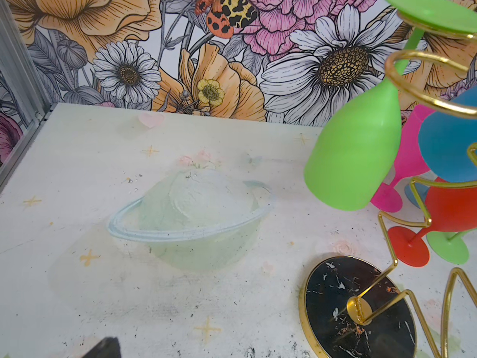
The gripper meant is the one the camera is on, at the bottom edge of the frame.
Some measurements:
### how far is the ringed planet seen at x=191, y=219 away from the gripper tips
A rough figure will do.
About 13 inches

